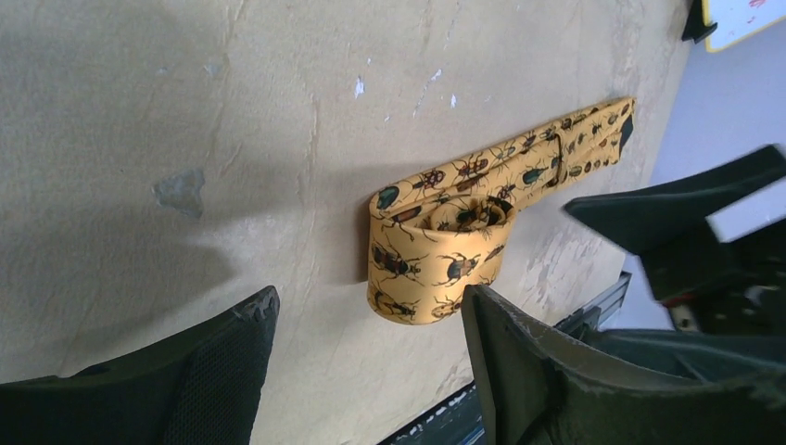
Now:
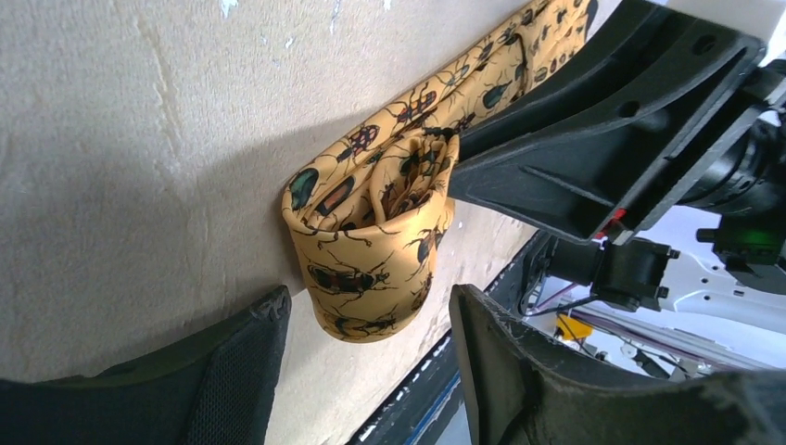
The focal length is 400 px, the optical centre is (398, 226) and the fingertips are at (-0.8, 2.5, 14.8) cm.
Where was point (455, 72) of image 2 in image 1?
[503, 150]
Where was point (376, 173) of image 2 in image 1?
[438, 210]
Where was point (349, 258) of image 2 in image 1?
[396, 244]
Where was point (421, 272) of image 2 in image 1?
[448, 287]
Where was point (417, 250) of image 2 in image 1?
[448, 266]
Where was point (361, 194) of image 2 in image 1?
[423, 217]
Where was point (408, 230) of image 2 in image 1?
[445, 244]
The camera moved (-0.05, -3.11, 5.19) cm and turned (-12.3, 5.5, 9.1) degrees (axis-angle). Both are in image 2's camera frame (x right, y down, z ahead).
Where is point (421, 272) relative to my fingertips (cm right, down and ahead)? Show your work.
In image 1: (448, 287)
Lens distortion: small
Without the rotation = (448, 287) rotated by (12.3, -5.5, -9.1) degrees = (411, 195)
Shift in y = 195 - 272 = -77 px
Pixels from centre = 195 - 226 = -31 px
Depth = (focal length * move down - pixels from centre * move ahead) / shift = (400 * (-3.11) - (-31) * 5.19) / (-77) = (-1244 - (-160.89)) / (-77) = -1083.11 / (-77) = 14.1 cm
Right of the camera = (x - centre x) * depth / focal length = (421 - 398) * 14.1 / 400 = 0.8 cm
Down from the camera = (y - centre y) * depth / focal length = (272 - 226) * 14.1 / 400 = 1.6 cm
From the fingertips = (right, down, depth) - fingertips = (0.8, 1.6, 14.1) - (-0.8, 2.5, 14.8) = (1.6, -0.9, -0.7) cm
Between the fingers? maybe
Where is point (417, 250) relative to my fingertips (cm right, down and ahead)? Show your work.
In image 1: (448, 266)
Lens distortion: small
Without the rotation = (448, 266) rotated by (12.3, -5.5, -9.1) degrees = (408, 175)
Shift in y = 175 - 250 = -75 px
Pixels from centre = 175 - 226 = -51 px
Depth = (focal length * move down - pixels from centre * move ahead) / shift = (400 * (-3.11) - (-51) * 5.19) / (-75) = (-1244 - (-264.69)) / (-75) = -979.31 / (-75) = 13.1 cm
Right of the camera = (x - centre x) * depth / focal length = (417 - 398) * 13.1 / 400 = 0.6 cm
Down from the camera = (y - centre y) * depth / focal length = (250 - 226) * 13.1 / 400 = 0.8 cm
From the fingertips = (right, down, depth) - fingertips = (0.6, 0.8, 13.1) - (-0.8, 2.5, 14.8) = (1.4, -1.7, -1.7) cm
Between the fingers? no
